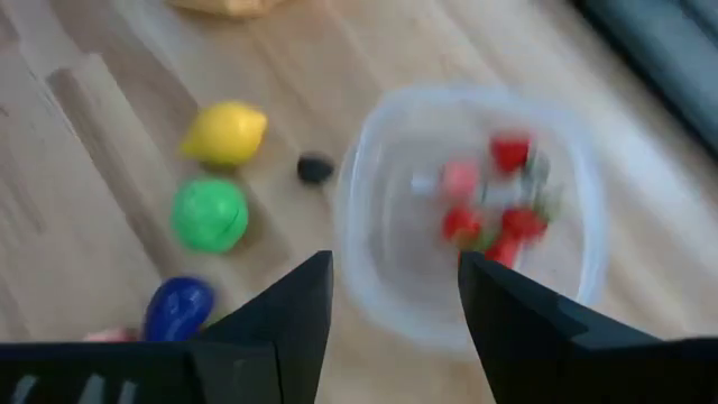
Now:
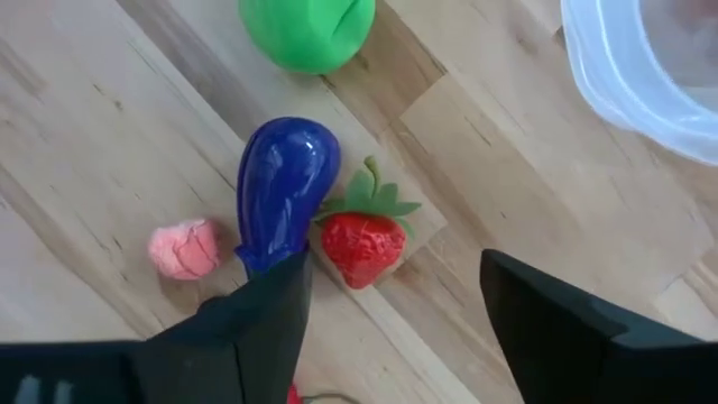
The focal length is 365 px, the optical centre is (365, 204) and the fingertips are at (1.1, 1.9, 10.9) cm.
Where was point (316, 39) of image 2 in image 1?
[205, 240]
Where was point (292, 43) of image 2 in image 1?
[193, 241]
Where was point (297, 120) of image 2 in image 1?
[189, 281]
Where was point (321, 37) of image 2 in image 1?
[207, 239]
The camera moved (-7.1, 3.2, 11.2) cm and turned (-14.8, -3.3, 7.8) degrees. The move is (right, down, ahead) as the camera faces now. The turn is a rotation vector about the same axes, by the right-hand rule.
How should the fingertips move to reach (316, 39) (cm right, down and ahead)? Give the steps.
In image 1: (205, 240)
Lens distortion: small
Without the rotation = (205, 240) rotated by (14.8, 3.3, -7.8) degrees = (229, 165)
Shift in y = 165 - 39 = 126 px
Pixels from centre = 165 - 204 = -39 px
Depth = (focal length × move down - pixels from centre × move ahead) / shift = (365 × 3.2 - (-39) × 11.2) / 126 = (1168 - (-436.8)) / 126 = 1604.8 / 126 = 12.7 cm
Right of the camera = (x - centre x) × depth / focal length = (316 - 365) × 12.7 / 365 = -1.7 cm
Down from the camera = (y - centre y) × depth / focal length = (39 - 204) × 12.7 / 365 = -5.7 cm
From the fingertips = (right, down, depth) - fingertips = (-1.7, -5.7, 12.7) - (1.1, 1.9, 10.9) = (-2.8, -7.6, 1.8) cm
Would the fingertips close on that exact spot? no
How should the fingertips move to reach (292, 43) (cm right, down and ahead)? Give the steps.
In image 1: (193, 241)
Lens distortion: small
Without the rotation = (193, 241) rotated by (14.8, 3.3, -7.8) degrees = (218, 168)
Shift in y = 168 - 43 = 125 px
Pixels from centre = 168 - 204 = -36 px
Depth = (focal length × move down - pixels from centre × move ahead) / shift = (365 × 3.2 - (-36) × 11.2) / 125 = (1168 - (-403.2)) / 125 = 1571.2 / 125 = 12.6 cm
Right of the camera = (x - centre x) × depth / focal length = (292 - 365) × 12.6 / 365 = -2.5 cm
Down from the camera = (y - centre y) × depth / focal length = (43 - 204) × 12.6 / 365 = -5.6 cm
From the fingertips = (right, down, depth) - fingertips = (-2.5, -5.6, 12.6) - (1.1, 1.9, 10.9) = (-3.6, -7.5, 1.7) cm
Would the fingertips close on that exact spot? no
